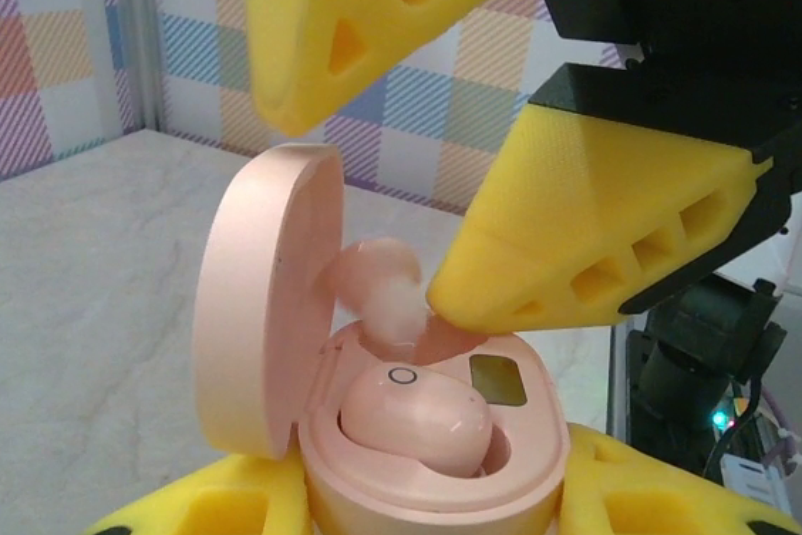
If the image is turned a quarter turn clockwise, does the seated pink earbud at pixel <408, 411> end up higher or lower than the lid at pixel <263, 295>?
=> lower
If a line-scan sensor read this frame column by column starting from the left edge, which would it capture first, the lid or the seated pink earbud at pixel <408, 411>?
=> the lid
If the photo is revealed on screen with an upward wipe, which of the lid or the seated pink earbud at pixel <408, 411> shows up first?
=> the seated pink earbud
